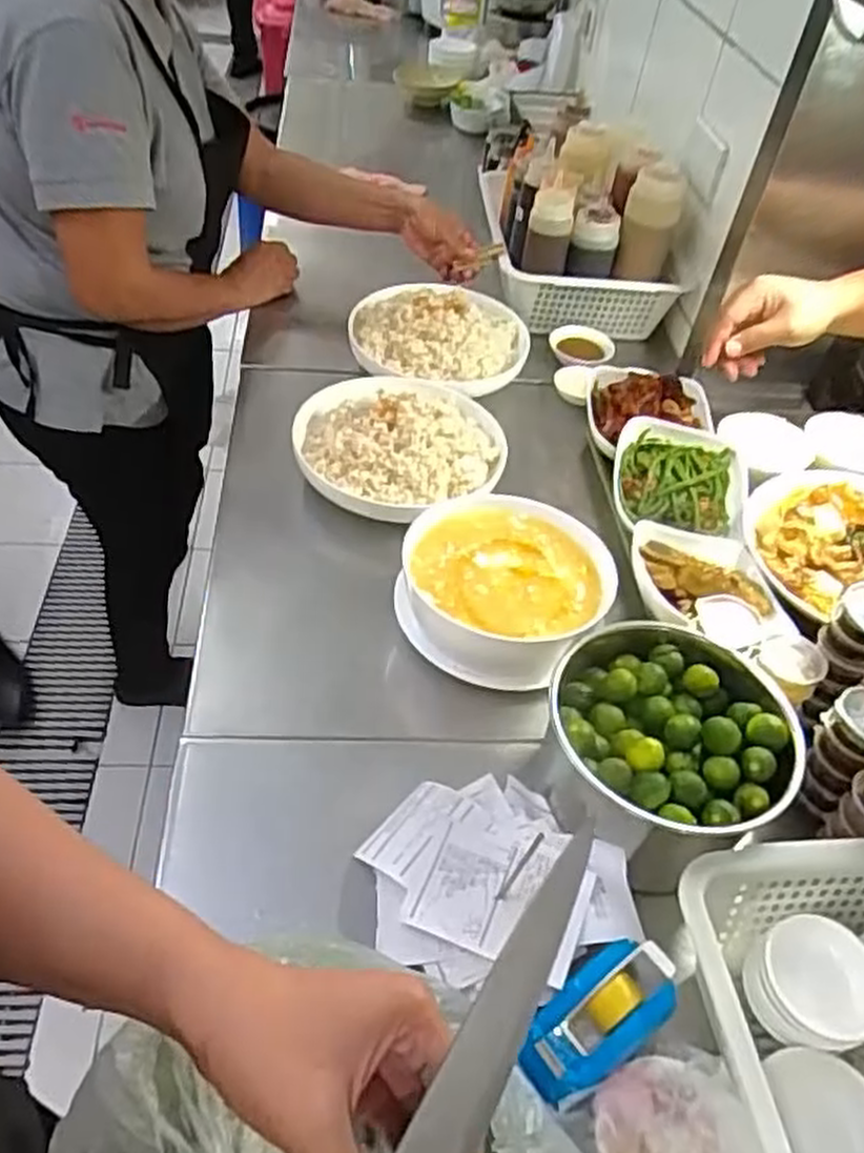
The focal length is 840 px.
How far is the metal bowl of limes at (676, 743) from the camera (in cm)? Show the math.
Opposite edges: (547, 736), (804, 736)
True span ≈ 19.2 cm
Apparent span = 804 - 547 = 257 px
Depth = focal length * true span / apparent span = 840 * 19.2 / 257 = 62.8 cm
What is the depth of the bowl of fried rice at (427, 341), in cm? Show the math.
Opposite edges: (349, 314), (527, 356)
True span ≈ 23.3 cm
Apparent span = sqrt((527 - 349)^2 + (356 - 314)^2) = 183 px
Depth = focal length * true span / apparent span = 840 * 23.3 / 183 = 107.0 cm
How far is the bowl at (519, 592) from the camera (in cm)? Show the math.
Opposite edges: (393, 592), (617, 592)
True span ≈ 20.4 cm
Apparent span = 617 - 393 = 224 px
Depth = focal length * true span / apparent span = 840 * 20.4 / 224 = 76.5 cm
